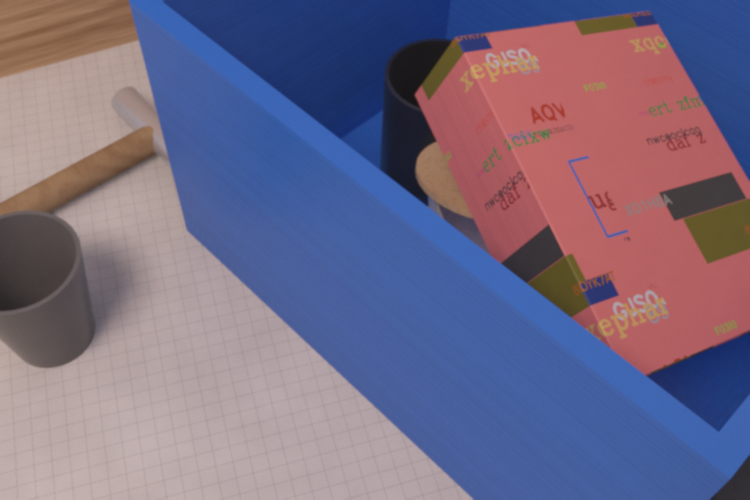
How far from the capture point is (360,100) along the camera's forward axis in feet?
2.319

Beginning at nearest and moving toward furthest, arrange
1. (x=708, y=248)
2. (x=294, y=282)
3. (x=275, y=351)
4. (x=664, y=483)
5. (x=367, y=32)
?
1. (x=664, y=483)
2. (x=708, y=248)
3. (x=294, y=282)
4. (x=275, y=351)
5. (x=367, y=32)

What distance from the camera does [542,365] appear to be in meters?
0.379

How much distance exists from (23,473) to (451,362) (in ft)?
0.980

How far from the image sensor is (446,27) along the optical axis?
29.04 inches

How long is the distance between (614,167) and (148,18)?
278 millimetres

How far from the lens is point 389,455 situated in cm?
55.6

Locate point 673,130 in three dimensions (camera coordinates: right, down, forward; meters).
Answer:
(0.175, -0.070, 0.488)

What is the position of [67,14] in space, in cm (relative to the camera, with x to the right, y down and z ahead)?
(-27.3, -20.9, 74.0)

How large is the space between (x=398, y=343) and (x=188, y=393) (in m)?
0.178

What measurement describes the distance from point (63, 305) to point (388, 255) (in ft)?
0.762

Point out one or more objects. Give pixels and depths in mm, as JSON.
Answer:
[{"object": "hammer", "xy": [101, 160], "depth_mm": 670}, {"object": "cup", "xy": [35, 276], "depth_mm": 594}]

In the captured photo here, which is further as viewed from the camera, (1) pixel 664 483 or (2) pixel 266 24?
(2) pixel 266 24

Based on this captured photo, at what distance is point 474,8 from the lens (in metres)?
0.700

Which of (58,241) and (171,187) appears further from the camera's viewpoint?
(171,187)

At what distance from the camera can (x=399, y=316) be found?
46.1cm

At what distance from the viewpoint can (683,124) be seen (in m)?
0.493

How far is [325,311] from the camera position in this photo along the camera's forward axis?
1.773 ft
